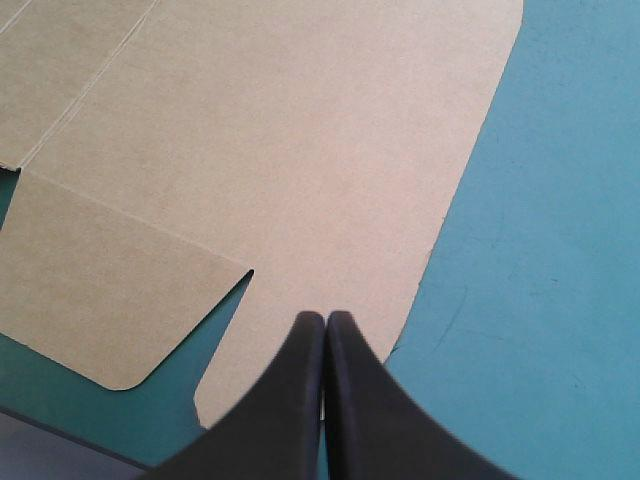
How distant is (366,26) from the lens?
0.403 m

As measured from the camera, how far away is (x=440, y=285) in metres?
0.316

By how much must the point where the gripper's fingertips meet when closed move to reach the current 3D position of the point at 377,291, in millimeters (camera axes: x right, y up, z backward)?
(36, -15, -192)

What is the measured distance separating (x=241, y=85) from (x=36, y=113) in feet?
0.492

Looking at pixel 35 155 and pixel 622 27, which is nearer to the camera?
pixel 35 155

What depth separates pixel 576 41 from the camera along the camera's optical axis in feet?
1.301

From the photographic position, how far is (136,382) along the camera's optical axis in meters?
0.291

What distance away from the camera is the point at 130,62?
15.15 inches

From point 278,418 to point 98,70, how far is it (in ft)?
1.231

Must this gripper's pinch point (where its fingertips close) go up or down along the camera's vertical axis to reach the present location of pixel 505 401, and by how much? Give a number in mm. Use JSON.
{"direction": "down", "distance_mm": 75}

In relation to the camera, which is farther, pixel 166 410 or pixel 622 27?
pixel 622 27

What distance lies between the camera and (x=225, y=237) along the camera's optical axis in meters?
0.328

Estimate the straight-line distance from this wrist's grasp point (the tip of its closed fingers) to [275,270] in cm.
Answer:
19.9

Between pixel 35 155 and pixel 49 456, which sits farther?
pixel 35 155

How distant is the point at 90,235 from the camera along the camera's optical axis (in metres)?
0.327

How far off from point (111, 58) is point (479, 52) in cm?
28.7

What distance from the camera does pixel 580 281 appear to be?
318 millimetres

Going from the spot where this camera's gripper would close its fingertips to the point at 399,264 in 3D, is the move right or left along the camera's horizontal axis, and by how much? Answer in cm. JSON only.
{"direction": "right", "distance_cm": 5.1}

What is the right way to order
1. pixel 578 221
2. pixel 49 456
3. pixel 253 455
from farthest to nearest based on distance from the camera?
pixel 578 221 > pixel 49 456 > pixel 253 455

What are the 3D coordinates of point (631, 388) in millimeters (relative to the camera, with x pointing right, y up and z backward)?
(184, -101, -292)

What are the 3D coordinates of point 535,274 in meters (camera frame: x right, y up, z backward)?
(0.139, -0.037, -0.319)

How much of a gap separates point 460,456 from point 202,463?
0.109 feet

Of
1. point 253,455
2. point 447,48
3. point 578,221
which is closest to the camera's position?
point 253,455

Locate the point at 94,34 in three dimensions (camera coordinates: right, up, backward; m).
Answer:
(-0.178, 0.145, -0.395)

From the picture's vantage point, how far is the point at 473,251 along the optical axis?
0.325 meters

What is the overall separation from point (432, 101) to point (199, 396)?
26.0 centimetres

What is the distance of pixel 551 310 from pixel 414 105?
0.562ft
